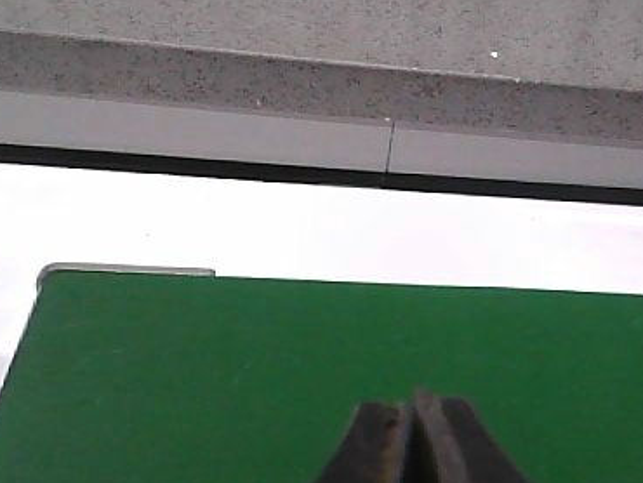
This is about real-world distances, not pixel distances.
**Could you work out the distance between the spot at column 550, row 25 and the spot at column 256, row 362? Roughly is fine.**
~0.38 metres.

**What distance is the spot at column 256, row 362 from the camera at? Roughly is fine.**
~0.38 metres.

**Tell me the distance between the spot at column 30, row 4 and the spot at column 122, row 478. Roughly is fine.**
~0.36 metres.

**What depth would a depth sensor at the camera report for the spot at column 63, row 237? Roughly is fine.**
~0.55 metres.

**How much further from the camera does the spot at column 30, row 4 appear to be than the spot at column 122, row 478? Roughly is fine.**
~0.25 metres.

**dist the spot at column 619, row 478 to the spot at column 336, row 291? Roughly is fine.**
~0.16 metres.

**In this picture, how far from the camera is the spot at column 336, row 291? Roughly is fine.**
~0.42 metres.

**Tell me which of the spot at column 550, row 25 and the spot at column 619, row 478 is more distant from the lens.**
The spot at column 550, row 25.

